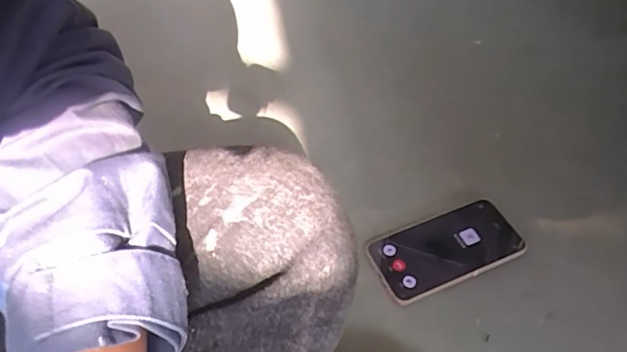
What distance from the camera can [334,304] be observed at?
288 millimetres

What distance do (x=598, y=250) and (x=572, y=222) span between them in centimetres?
3.8

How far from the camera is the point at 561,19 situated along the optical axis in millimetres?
837

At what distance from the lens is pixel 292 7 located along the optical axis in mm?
1119

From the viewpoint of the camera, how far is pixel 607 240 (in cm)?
54.2

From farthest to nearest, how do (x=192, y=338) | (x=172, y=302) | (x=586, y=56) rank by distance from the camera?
1. (x=586, y=56)
2. (x=192, y=338)
3. (x=172, y=302)

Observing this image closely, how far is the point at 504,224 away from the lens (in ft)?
1.76

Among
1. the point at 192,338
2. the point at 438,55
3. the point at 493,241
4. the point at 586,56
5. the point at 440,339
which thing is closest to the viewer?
the point at 192,338

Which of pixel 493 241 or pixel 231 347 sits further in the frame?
pixel 493 241

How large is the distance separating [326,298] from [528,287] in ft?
1.00

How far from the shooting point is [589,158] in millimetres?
626

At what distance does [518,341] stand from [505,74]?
68.3 centimetres

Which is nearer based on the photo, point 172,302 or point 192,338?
point 172,302

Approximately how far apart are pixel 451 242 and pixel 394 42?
61.2 centimetres

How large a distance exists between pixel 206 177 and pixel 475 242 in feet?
1.13

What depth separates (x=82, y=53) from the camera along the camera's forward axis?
28.1cm

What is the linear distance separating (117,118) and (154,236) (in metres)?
0.09

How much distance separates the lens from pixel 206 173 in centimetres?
29.5

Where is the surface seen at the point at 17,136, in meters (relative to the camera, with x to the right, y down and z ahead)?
(-0.147, -0.020, 0.248)

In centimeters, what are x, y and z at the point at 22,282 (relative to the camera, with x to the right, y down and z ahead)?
(-11.7, 4.3, 20.1)

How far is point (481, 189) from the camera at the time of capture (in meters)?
0.57

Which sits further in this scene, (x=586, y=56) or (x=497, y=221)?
(x=586, y=56)

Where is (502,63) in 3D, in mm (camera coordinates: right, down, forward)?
(384, -228, 1014)
